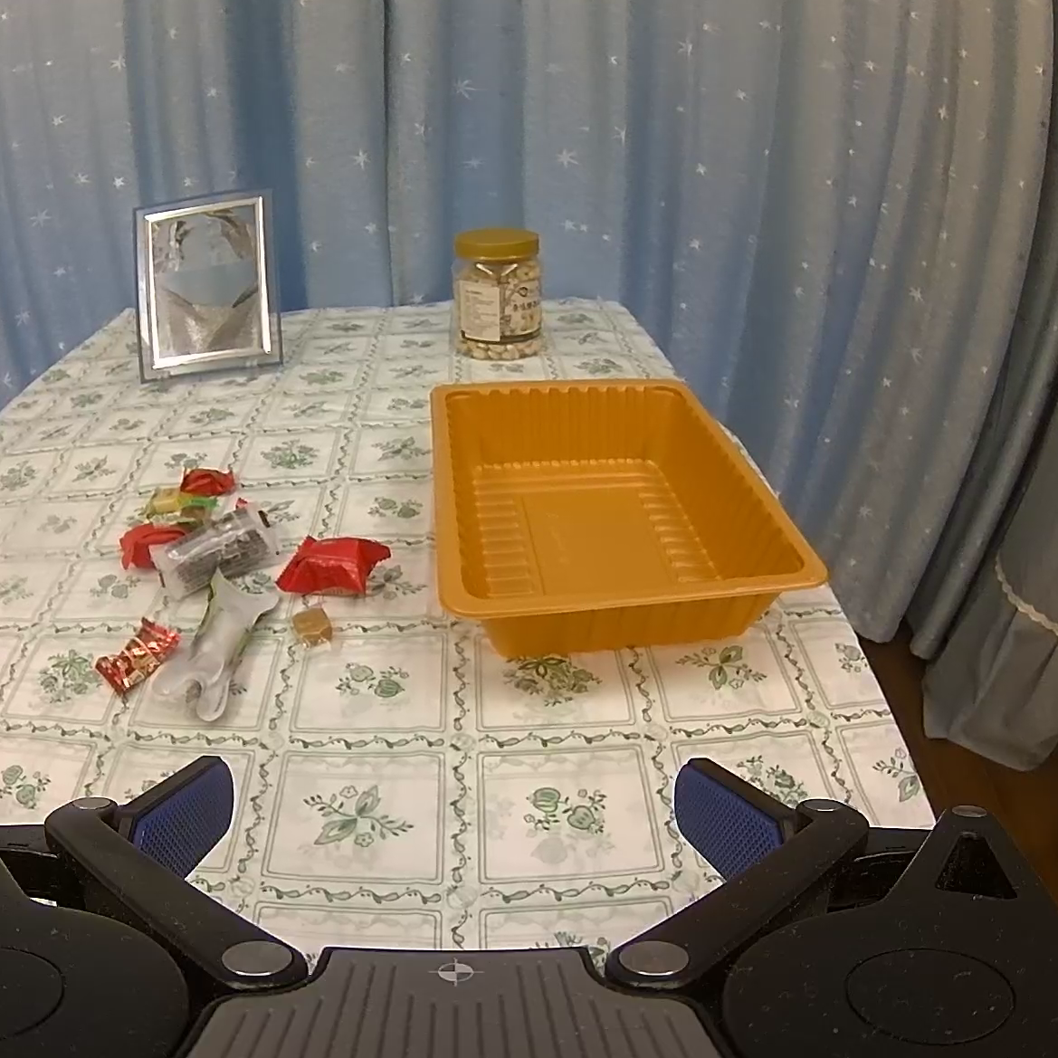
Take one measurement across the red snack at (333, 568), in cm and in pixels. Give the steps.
Physical size: about 3.5 cm
Edges: (333, 593), (334, 538)
Size in pixels = sqrt((334 - 333)^2 + (593 - 538)^2) = 55 px
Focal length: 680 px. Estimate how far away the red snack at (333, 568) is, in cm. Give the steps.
Depth = focal length * physical size / size in pixels = 680 * 3.5 / 55 = 43.3 cm
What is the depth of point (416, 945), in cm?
26.3
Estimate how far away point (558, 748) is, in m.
0.340
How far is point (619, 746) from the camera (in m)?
0.338
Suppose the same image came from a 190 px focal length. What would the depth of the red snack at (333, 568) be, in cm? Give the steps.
Depth = focal length * physical size / size in pixels = 190 * 3.5 / 55 = 12.1 cm
